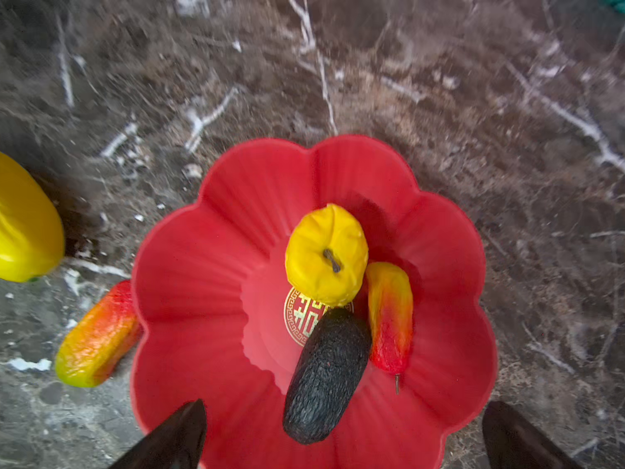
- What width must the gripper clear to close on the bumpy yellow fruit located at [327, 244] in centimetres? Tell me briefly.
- Probably around 5.3 centimetres.
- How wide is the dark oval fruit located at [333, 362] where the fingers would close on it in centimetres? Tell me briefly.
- About 4.3 centimetres, judging by the image.
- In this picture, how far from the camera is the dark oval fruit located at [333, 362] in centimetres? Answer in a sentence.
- It's about 18.7 centimetres away.
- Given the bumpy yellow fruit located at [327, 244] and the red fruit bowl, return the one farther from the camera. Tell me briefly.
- Looks like the red fruit bowl.
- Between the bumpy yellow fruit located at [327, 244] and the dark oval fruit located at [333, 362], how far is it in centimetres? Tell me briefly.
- Just about 7.3 centimetres.
